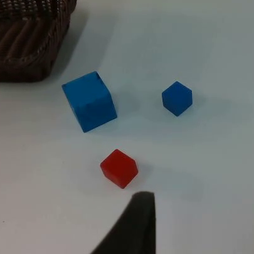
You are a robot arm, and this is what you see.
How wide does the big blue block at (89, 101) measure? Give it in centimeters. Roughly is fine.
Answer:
5
